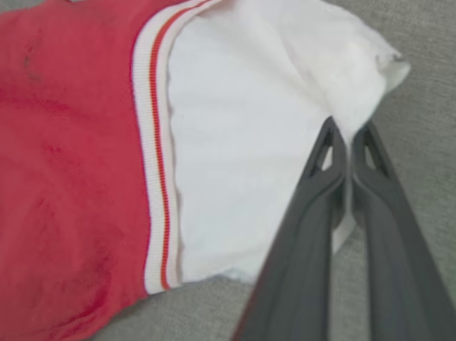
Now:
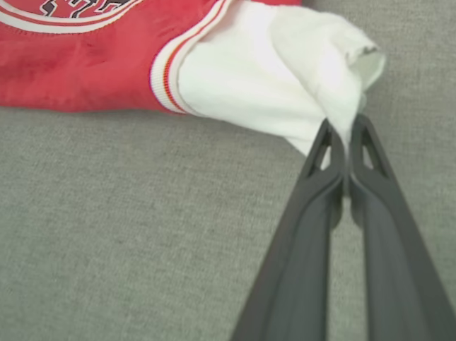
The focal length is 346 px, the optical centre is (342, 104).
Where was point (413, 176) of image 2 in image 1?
out of view
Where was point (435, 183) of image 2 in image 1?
out of view
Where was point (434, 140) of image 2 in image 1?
out of view
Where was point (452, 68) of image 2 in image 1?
out of view
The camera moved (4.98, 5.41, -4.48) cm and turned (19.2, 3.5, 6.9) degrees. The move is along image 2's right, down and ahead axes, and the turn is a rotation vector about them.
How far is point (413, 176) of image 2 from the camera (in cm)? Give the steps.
Match in image 1: out of view, so can't triangulate
Estimated depth: about 16.5 cm
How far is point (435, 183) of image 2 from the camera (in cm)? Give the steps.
Match in image 1: out of view, so can't triangulate
Estimated depth: about 16.1 cm
